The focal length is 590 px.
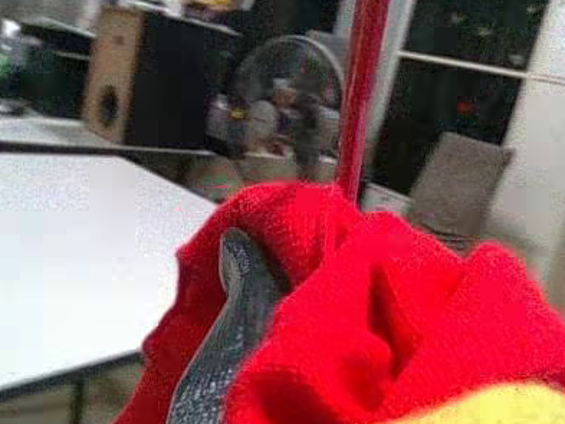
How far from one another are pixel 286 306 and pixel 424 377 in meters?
0.02

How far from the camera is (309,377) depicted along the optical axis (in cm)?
6.1

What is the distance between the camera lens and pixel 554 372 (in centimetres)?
6.1

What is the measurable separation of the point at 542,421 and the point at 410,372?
1.4 cm

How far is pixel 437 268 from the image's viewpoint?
0.07m

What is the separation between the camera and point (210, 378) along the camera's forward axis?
0.07 metres

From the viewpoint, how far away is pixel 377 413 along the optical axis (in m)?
0.06

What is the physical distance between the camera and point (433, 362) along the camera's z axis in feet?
0.20

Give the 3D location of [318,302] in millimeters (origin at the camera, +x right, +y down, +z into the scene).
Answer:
(4, 10, 68)

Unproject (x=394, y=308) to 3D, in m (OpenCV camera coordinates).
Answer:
(0.013, 0.011, 0.068)

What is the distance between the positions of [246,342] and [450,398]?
0.03 meters

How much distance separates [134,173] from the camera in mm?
1148

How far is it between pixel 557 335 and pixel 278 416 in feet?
0.10

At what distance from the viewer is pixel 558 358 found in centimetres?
6.1

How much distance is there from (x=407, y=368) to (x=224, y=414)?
0.067ft

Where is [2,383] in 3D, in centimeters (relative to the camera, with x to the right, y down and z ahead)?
(-24.8, 15.2, 52.1)

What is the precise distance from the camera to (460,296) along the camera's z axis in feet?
0.22
